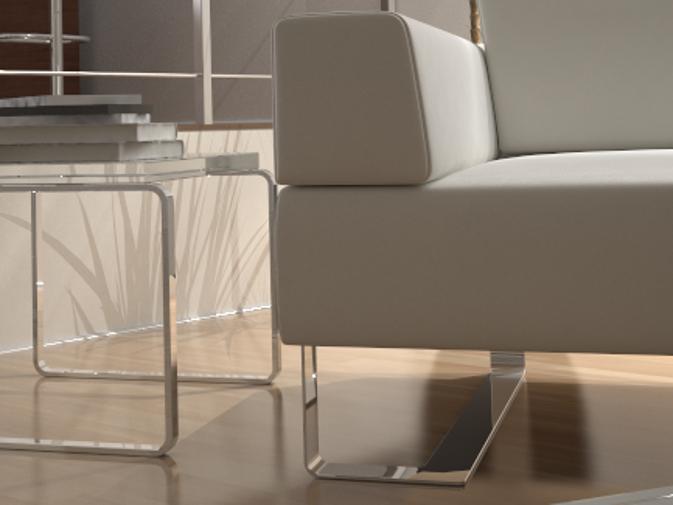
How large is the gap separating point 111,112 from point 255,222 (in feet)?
4.52

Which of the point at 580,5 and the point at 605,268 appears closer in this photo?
the point at 605,268

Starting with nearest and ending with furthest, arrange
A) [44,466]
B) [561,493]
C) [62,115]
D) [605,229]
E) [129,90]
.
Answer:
[605,229], [561,493], [44,466], [62,115], [129,90]

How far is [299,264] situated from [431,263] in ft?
0.51

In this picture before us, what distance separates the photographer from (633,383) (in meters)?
2.38

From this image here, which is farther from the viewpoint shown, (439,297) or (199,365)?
(199,365)

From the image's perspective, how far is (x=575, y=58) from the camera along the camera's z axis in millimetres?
2123

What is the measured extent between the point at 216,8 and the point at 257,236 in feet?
3.75

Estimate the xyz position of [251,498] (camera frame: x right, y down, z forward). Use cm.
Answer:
(-10, 29, 170)

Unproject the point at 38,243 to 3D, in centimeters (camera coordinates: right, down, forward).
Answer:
(-55, -2, 249)

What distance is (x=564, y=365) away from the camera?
255cm

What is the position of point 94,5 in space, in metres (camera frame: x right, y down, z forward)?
(-0.83, -0.84, 4.57)

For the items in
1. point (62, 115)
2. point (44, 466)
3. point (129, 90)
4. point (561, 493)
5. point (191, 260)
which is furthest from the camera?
point (129, 90)

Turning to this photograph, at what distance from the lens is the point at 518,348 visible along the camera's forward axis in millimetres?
1570

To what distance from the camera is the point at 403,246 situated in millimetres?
1581

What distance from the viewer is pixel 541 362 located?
2.59 metres

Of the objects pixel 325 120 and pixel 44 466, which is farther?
pixel 44 466

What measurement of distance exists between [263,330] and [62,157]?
1.13 m

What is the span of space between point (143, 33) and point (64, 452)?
2.71 m

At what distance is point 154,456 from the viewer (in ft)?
6.24

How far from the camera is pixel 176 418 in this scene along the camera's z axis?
1.91 meters

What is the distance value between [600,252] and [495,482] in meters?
0.38

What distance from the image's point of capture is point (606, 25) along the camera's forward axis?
212cm
